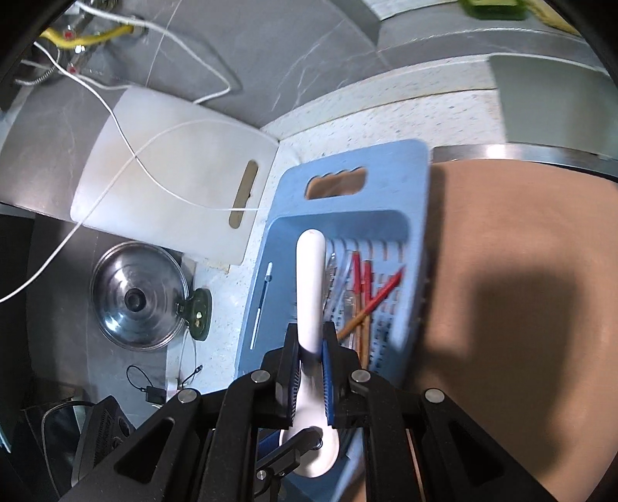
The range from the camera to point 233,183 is 41.4cm.
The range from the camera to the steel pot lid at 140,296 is 49.4cm.
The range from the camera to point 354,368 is 8.7cm.
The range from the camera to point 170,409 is 5.6cm.
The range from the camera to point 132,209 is 30.7cm.
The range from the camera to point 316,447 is 13.3cm.
